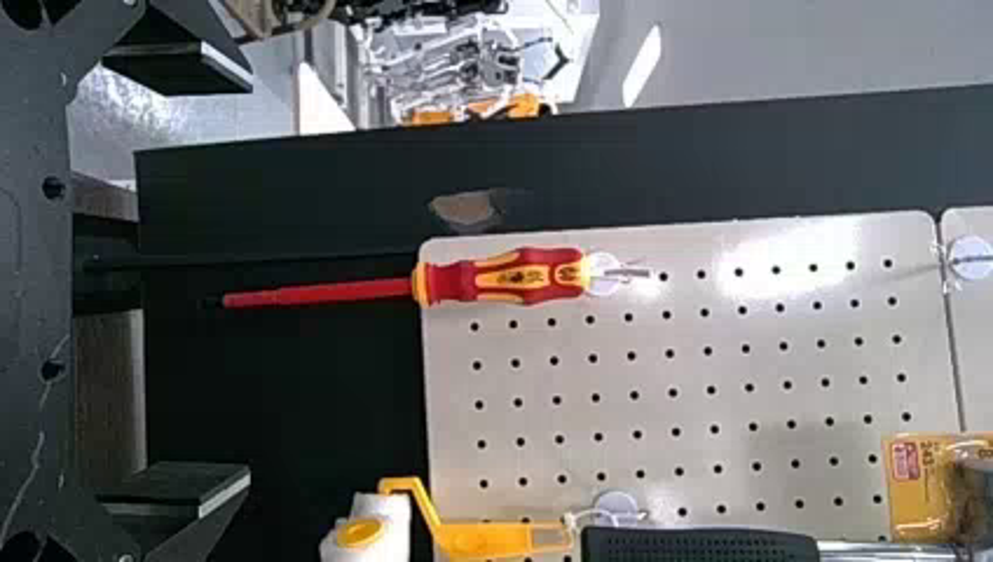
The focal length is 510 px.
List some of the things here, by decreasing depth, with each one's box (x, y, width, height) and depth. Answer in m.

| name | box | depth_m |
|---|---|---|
| pile of metal parts | [363, 14, 206, 112] | 3.595 |
| white pegboard | [422, 213, 536, 328] | 0.389 |
| white plastic hook | [562, 492, 87, 42] | 0.378 |
| white plastic hook | [585, 253, 68, 44] | 0.348 |
| yellow packaged tool | [883, 433, 110, 113] | 0.313 |
| red yellow screwdriver | [222, 248, 429, 61] | 0.295 |

